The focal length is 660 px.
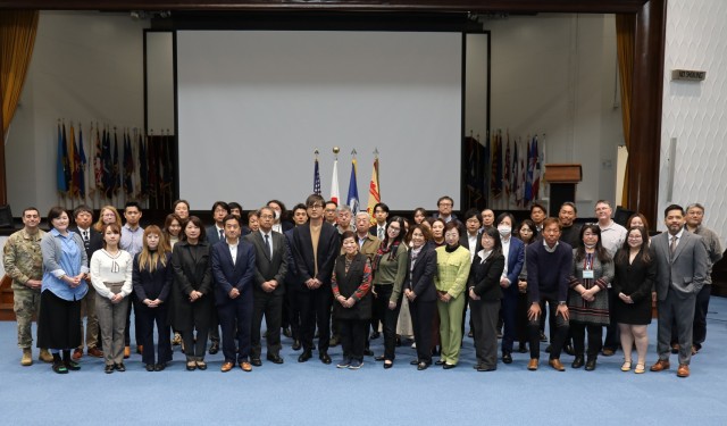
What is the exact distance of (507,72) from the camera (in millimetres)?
14742

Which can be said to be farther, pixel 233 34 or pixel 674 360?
pixel 233 34

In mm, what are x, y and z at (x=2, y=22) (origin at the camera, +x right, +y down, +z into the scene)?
(-5152, -2726, 9438)

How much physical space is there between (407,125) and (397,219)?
5.15 metres

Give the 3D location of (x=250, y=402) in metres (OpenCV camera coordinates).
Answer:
(-0.87, 1.46, 5.09)

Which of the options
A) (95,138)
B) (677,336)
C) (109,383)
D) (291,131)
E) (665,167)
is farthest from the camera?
(95,138)

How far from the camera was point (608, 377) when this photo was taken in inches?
229

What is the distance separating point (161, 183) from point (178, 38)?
387cm

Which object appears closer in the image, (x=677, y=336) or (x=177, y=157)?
(x=677, y=336)

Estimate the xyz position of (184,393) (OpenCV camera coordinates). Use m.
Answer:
(-1.44, 1.45, 5.31)

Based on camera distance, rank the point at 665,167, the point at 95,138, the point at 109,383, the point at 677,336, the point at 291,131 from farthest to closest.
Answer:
the point at 95,138 > the point at 291,131 > the point at 665,167 > the point at 677,336 > the point at 109,383

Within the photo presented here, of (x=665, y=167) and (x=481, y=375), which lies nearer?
(x=481, y=375)

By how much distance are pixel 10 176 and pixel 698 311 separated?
11191mm

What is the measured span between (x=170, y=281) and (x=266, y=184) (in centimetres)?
514

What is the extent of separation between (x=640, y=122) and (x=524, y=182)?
186 inches

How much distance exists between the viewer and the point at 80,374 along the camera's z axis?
5.88 m

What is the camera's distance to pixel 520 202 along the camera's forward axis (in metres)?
14.1

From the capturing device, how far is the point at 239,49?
1090 centimetres

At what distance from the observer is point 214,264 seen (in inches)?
233

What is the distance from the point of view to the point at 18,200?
1203 centimetres

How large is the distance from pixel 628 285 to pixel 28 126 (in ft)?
34.5

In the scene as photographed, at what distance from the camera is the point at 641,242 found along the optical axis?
5910 millimetres

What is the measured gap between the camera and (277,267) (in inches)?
247
